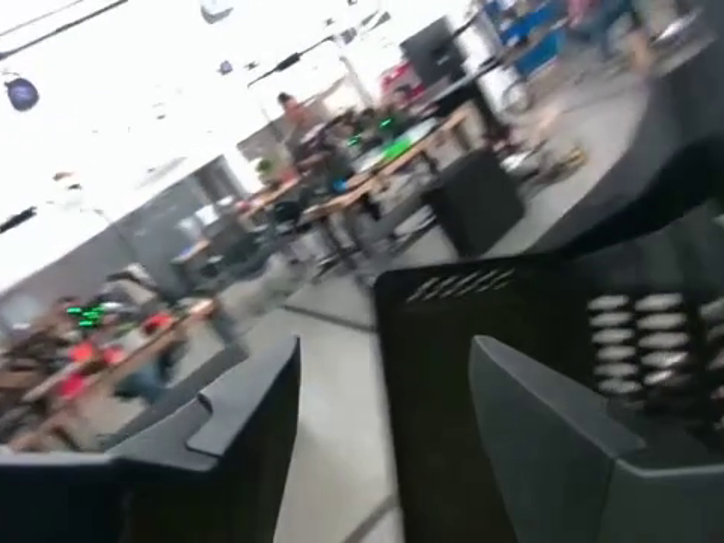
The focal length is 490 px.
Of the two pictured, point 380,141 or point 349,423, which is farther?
point 380,141

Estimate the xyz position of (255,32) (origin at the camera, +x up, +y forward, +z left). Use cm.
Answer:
(212.0, 429.8, 94.6)

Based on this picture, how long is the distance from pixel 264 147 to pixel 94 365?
96.46 inches

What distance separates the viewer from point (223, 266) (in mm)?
4067

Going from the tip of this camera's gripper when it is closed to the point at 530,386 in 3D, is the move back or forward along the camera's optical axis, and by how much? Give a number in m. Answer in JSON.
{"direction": "back", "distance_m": 0.029}

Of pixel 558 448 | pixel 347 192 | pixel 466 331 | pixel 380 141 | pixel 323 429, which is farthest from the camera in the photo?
pixel 380 141

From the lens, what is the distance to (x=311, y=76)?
4367mm

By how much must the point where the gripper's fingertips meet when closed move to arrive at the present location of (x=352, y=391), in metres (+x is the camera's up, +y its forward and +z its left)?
(-0.708, 2.855, 0.069)

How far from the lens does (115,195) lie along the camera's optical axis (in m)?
3.84

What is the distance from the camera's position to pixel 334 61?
4445mm

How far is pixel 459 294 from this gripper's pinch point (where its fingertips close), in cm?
12.8

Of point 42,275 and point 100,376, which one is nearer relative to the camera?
point 100,376

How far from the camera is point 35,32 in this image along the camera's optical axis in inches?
142.43

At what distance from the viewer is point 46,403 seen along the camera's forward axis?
2318mm

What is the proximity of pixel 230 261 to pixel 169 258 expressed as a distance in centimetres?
48.2

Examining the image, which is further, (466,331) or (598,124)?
(598,124)

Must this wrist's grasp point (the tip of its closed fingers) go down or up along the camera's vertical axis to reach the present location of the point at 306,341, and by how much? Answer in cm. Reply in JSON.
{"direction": "down", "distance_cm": 55.8}

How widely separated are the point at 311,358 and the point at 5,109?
9.746 feet

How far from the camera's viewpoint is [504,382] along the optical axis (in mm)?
87

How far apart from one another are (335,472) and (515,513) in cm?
252.0

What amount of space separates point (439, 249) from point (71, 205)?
9.439 ft

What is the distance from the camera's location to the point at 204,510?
1.94 inches

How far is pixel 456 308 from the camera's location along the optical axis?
23.1 cm

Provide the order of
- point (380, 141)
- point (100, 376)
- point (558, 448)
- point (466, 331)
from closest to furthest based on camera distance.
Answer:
point (558, 448), point (466, 331), point (100, 376), point (380, 141)

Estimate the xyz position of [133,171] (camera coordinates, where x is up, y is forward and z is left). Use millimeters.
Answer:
(814, 3898, 1855)

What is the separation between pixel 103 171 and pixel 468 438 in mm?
4255

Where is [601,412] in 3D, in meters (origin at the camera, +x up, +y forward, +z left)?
(-0.020, 0.071, -0.035)
